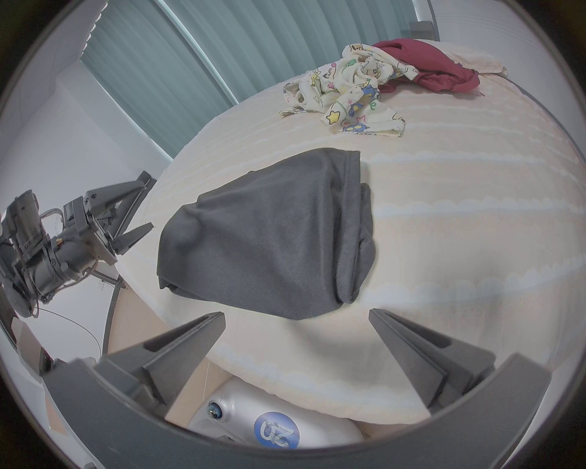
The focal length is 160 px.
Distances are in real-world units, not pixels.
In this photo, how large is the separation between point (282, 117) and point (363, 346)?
489 millimetres

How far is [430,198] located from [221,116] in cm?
146.1

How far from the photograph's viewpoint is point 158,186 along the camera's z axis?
28.26 inches

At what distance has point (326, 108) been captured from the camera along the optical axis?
0.27 metres

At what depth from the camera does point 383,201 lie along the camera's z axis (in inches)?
5.60

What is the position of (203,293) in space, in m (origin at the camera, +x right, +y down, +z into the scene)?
(-0.108, 0.071, 0.171)

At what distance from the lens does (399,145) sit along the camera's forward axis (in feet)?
0.54

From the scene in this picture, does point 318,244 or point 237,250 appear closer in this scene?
point 318,244

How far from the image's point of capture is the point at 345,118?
0.682 ft

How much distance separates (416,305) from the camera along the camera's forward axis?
0.09 meters

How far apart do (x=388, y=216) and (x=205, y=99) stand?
2.08 m

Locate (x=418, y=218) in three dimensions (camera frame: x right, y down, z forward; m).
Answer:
(0.114, -0.015, 0.120)

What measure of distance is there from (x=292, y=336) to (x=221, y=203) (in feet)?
0.61

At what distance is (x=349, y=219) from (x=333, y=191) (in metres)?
0.03

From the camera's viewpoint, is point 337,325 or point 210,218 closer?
point 337,325

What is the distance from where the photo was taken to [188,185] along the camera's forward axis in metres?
0.42

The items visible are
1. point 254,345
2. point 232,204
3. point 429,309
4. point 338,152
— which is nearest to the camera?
point 429,309

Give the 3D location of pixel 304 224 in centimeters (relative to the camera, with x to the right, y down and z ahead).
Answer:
(1.0, -0.9, 12.9)

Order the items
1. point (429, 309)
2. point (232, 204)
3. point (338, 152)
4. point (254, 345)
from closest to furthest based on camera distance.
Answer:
point (429, 309), point (254, 345), point (338, 152), point (232, 204)

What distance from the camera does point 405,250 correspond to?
11.4 centimetres

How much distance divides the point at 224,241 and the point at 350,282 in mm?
141

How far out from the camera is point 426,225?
11.4 centimetres
